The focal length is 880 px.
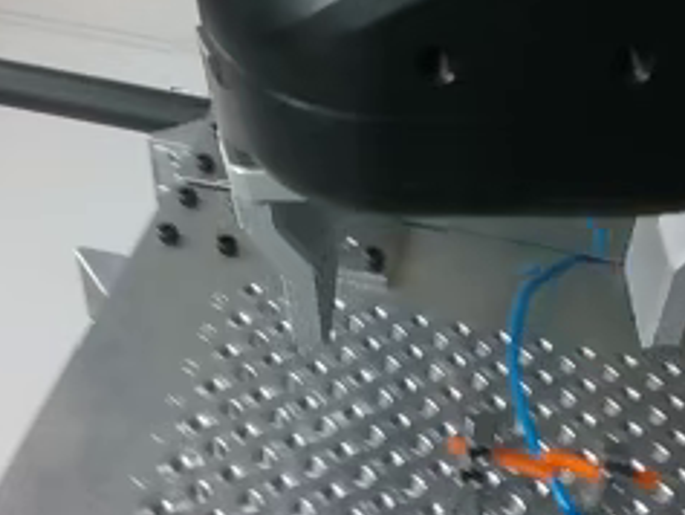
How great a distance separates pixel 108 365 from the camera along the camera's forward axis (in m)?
0.38

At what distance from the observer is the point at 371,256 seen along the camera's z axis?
434 millimetres

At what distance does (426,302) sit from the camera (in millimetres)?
421

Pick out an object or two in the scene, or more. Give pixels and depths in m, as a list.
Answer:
- orange clip [539, 464]: 0.345 m

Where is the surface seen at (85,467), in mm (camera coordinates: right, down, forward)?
(-98, 80, 345)

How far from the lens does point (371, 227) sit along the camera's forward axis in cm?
45.4

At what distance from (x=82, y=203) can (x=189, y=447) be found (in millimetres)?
1265

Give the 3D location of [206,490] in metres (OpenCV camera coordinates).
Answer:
(-0.052, 0.089, 0.342)

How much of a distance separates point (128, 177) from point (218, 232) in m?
1.21

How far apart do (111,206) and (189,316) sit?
1195mm

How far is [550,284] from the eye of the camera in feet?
1.43

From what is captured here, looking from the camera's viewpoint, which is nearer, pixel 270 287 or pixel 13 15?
pixel 270 287

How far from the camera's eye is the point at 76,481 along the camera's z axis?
0.34 m

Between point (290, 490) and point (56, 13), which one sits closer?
point (290, 490)

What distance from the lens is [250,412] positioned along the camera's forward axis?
367 mm

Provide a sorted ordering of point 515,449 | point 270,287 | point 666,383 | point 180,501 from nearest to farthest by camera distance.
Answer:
point 180,501 < point 515,449 < point 666,383 < point 270,287

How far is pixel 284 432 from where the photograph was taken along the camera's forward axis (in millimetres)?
360

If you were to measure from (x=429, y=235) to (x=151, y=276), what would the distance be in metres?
0.14
